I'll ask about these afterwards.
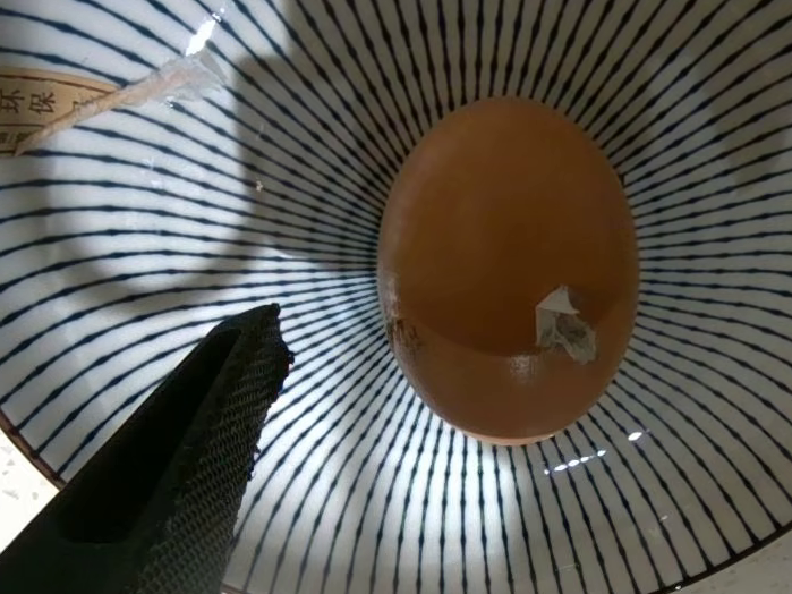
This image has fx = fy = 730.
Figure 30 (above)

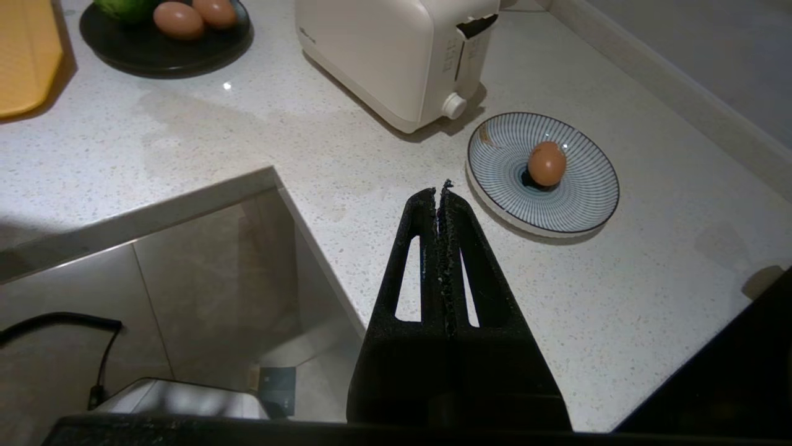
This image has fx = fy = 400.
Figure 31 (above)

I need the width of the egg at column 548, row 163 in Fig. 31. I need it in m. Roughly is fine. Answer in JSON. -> {"estimate_m": 0.04}
